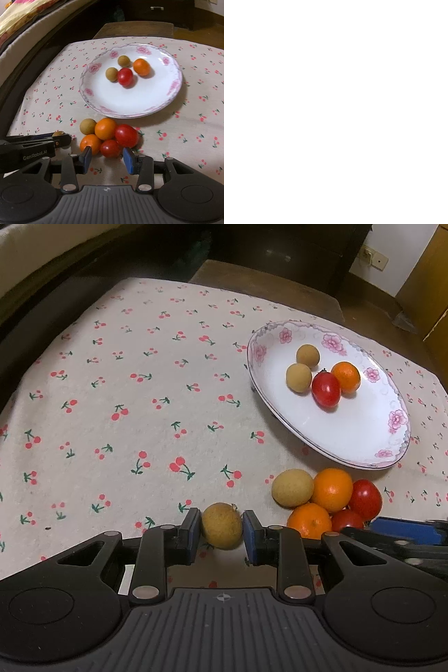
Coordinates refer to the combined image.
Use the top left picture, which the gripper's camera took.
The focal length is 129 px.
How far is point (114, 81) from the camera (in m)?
0.251
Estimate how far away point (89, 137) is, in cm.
19.5
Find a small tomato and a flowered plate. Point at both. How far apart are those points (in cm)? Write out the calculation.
Small tomato: pixel (110, 148), depth ≈ 17.9 cm
Flowered plate: pixel (171, 96), depth ≈ 17.1 cm
Offset in the image plane ≈ 11.7 cm
Depth offset = 17.9 - 17.1 = 0.8 cm
Distance = √(offset in the image plane² + depth offset²) = √(11.7² + 0.8²) = 11.7 cm
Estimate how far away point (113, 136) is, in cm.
19.0
